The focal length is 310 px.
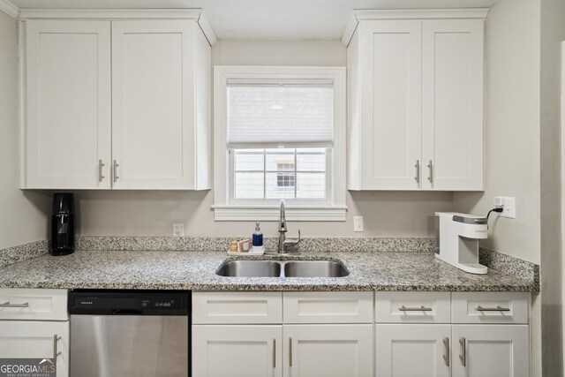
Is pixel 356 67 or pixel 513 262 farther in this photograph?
pixel 356 67

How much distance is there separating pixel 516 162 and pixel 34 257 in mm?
2963

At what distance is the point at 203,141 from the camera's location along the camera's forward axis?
209cm

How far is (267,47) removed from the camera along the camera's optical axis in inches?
89.8

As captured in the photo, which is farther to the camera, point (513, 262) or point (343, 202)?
point (343, 202)

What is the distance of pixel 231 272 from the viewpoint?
207cm

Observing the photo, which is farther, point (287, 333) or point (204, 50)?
point (204, 50)

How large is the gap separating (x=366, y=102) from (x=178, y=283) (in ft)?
4.91

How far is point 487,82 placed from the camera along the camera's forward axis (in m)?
1.89

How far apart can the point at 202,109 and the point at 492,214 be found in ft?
6.31

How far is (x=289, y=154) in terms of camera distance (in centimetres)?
236

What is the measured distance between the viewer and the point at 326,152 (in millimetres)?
2346

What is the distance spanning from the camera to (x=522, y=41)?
162 cm

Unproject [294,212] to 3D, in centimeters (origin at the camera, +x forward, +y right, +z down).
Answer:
(227, 9, 17)

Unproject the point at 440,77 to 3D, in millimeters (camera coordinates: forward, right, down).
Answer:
(1911, 980, -688)

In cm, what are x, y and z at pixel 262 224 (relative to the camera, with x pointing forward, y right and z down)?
(227, -15, 27)

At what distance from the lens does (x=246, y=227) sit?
2275 millimetres

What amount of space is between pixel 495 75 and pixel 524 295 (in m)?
1.23

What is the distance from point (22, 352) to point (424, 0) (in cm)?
290

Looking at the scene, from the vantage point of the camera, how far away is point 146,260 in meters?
1.95

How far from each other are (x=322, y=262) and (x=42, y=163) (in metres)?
1.89
